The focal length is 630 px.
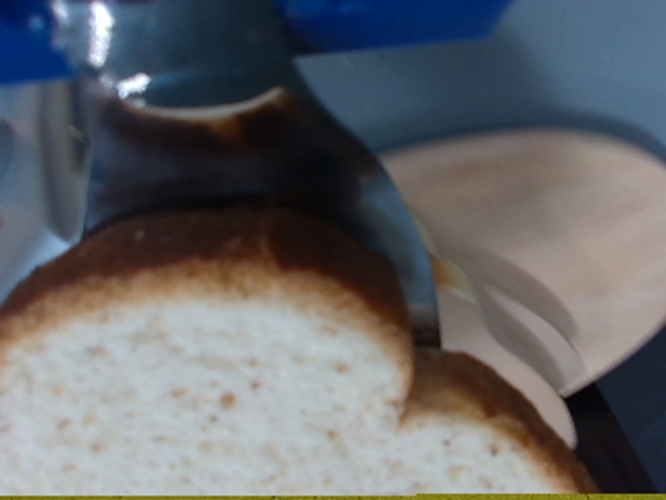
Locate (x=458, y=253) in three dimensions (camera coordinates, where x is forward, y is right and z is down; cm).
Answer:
(18.5, 3.4, 0.2)

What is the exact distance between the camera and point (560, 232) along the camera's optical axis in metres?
0.188

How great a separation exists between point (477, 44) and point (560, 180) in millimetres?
44

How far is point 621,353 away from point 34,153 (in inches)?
8.43

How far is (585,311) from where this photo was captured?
0.692 ft

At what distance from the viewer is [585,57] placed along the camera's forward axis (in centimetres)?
17.4

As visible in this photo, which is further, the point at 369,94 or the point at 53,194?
the point at 53,194

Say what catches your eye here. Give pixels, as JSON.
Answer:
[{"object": "toast", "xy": [211, 396]}]

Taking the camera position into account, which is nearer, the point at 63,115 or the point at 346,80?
the point at 346,80

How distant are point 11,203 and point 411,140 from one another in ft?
0.447

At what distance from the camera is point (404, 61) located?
16.6 centimetres

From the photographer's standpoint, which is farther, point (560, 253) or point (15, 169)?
point (15, 169)

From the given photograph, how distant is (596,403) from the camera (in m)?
0.239

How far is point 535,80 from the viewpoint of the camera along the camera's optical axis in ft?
0.577

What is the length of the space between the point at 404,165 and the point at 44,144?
0.416 ft

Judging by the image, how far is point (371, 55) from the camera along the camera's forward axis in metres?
0.164

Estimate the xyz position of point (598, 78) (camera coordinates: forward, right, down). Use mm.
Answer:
(178, 71, -47)

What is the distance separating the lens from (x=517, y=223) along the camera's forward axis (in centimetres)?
18.3
